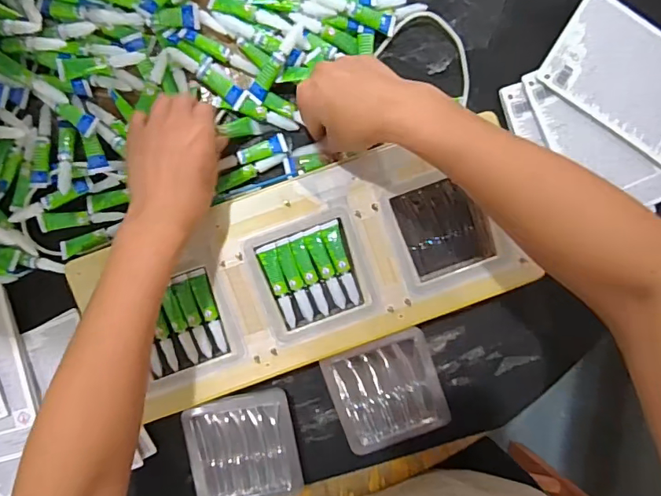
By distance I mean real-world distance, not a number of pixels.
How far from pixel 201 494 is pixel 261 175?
315 mm

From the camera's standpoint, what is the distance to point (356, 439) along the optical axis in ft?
1.549

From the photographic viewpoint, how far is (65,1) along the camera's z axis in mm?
421

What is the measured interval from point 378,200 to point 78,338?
282 millimetres

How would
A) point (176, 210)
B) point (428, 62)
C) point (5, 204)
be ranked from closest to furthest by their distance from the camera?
1. point (176, 210)
2. point (5, 204)
3. point (428, 62)

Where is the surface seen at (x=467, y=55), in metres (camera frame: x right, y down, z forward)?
(0.132, -0.189, 0.501)

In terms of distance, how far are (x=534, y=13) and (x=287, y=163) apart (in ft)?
0.965

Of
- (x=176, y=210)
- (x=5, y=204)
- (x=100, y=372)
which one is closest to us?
(x=100, y=372)

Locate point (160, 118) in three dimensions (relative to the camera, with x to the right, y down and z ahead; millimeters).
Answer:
(-139, -103, 380)

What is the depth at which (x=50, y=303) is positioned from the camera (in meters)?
0.452

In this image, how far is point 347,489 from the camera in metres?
0.505

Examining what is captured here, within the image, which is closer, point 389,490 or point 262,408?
point 262,408

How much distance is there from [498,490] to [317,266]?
0.270 metres

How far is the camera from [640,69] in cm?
51.7

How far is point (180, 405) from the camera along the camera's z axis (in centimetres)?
43.4

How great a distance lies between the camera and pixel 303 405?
1.595 feet

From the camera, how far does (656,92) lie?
52.2cm

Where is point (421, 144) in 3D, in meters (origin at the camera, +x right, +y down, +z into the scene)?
(0.063, -0.073, 0.357)

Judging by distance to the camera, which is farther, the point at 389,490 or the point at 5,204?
the point at 389,490

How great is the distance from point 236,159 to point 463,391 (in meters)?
0.337

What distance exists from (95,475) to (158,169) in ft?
0.725

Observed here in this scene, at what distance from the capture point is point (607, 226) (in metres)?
0.329

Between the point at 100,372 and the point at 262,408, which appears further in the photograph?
the point at 262,408
